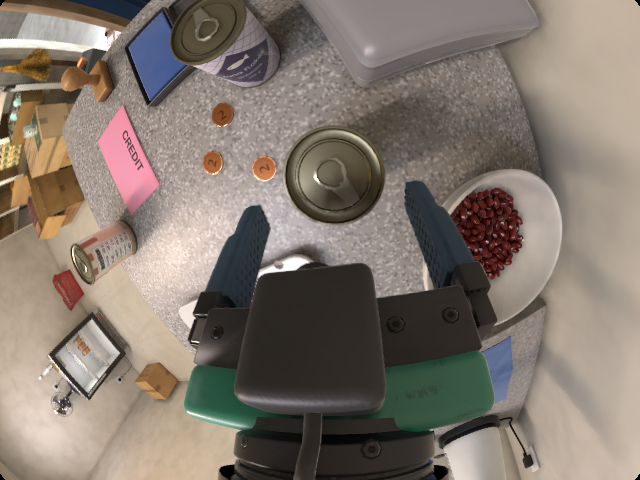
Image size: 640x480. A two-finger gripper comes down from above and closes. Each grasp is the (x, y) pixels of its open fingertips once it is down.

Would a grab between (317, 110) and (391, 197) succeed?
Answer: Yes

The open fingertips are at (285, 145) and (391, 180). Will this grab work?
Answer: Yes

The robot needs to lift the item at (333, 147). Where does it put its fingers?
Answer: [[280, 153], [390, 192]]

